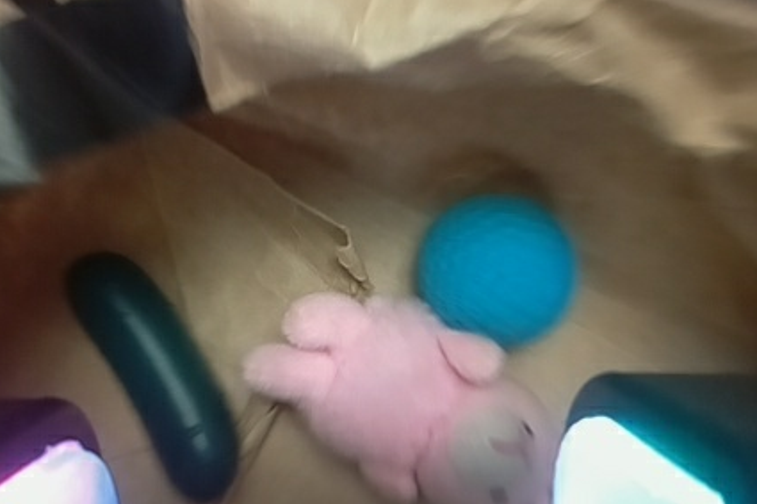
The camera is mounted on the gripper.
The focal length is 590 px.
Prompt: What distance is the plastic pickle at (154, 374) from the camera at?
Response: 6.0 in

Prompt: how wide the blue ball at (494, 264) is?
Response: 1.5 in

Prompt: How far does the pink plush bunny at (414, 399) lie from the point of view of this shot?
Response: 5.4 in

